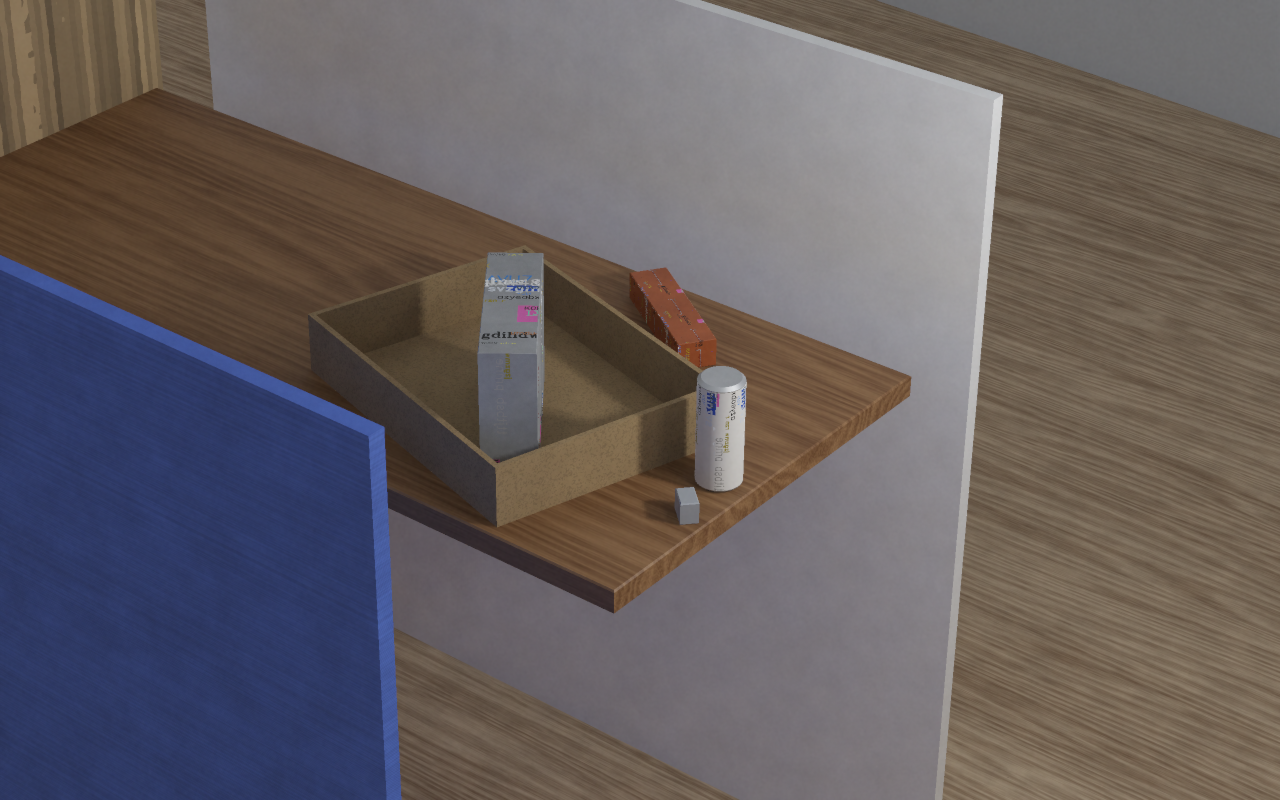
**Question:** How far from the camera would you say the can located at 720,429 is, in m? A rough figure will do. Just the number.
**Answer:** 2.9

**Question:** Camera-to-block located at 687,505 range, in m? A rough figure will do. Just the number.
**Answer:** 2.9

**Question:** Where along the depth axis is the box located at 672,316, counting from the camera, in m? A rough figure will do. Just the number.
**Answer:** 3.2

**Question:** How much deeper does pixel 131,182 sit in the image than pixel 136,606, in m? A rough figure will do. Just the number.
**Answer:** 0.9

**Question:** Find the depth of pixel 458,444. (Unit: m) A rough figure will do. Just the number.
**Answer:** 2.9

